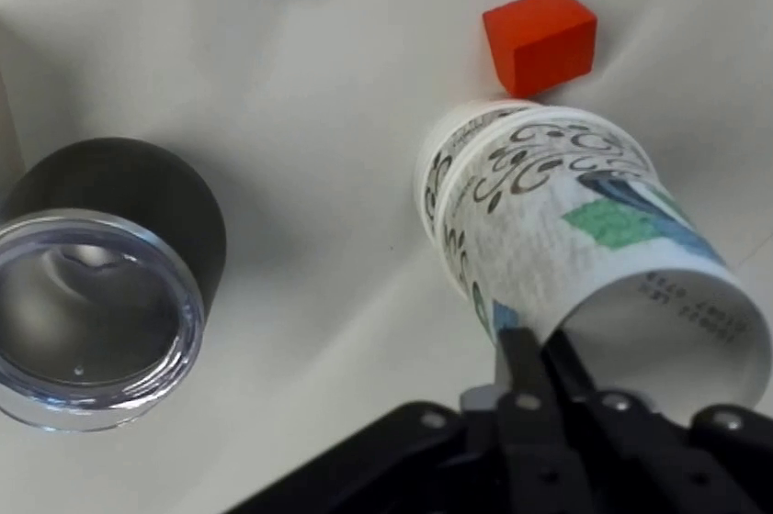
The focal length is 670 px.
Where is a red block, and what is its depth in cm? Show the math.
Location: (543, 28)
Opposite edges: (492, 59), (596, 21)
Apparent span = √((596 − 492)² + (59 − 21)²) = 111 px
True span ≈ 4.9 cm
Depth = focal length × true span / apparent span = 670 × 4.9 / 111 = 29.6 cm
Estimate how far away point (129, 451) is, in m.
0.401
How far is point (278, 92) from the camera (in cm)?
32.0
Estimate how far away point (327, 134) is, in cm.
33.4
